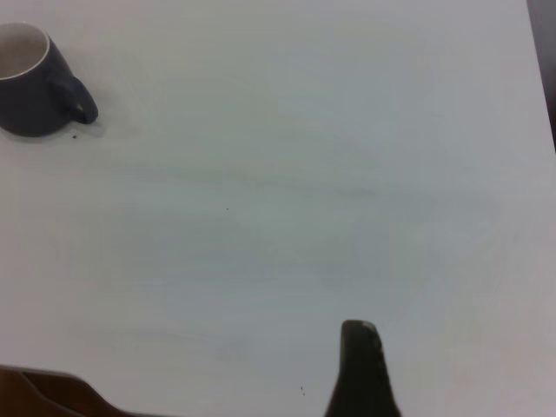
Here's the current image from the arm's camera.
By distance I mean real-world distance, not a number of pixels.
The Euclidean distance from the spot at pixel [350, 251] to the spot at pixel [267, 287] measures 8.8 centimeters.
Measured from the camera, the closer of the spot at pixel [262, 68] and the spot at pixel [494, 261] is the spot at pixel [494, 261].
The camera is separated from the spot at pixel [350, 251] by 50.8 centimeters.
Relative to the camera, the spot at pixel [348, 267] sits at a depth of 50.0 centimeters.
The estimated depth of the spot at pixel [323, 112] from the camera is 58.7 centimeters.
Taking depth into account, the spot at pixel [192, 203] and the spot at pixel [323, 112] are 18.0 centimeters apart.
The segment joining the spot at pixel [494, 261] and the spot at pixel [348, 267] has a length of 13.8 centimeters.
